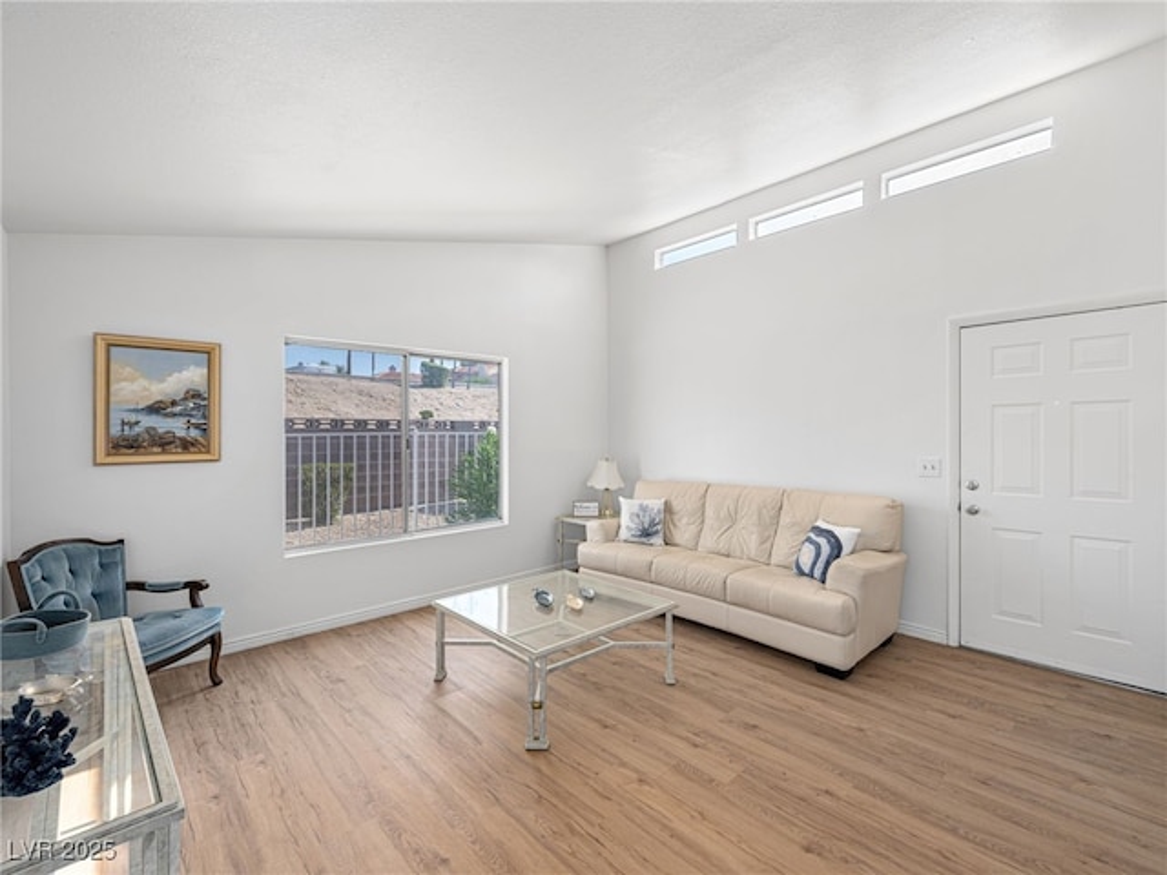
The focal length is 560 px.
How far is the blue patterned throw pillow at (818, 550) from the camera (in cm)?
333.0
